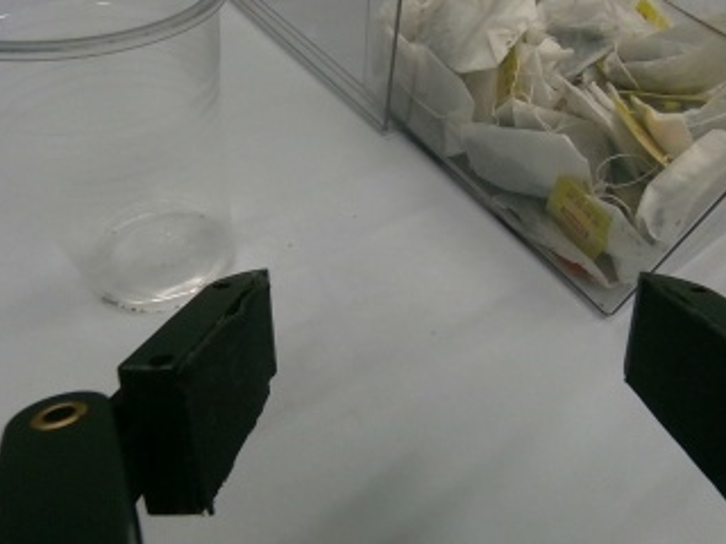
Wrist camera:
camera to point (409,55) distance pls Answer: 8.1 inches
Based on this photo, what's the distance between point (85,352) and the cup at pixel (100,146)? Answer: 2.9 inches
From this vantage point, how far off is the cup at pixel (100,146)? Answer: 4.6 inches
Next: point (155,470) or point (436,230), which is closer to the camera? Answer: point (155,470)
